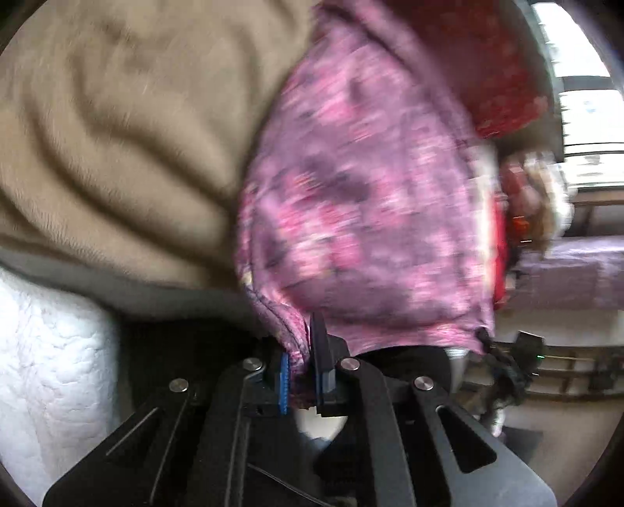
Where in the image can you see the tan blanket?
(117, 148)

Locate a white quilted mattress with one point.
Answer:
(43, 363)

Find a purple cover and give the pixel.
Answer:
(569, 273)

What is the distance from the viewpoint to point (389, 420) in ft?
0.152

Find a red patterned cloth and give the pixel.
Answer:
[503, 78]

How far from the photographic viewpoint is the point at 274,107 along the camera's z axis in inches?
4.79

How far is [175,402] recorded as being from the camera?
0.052 meters
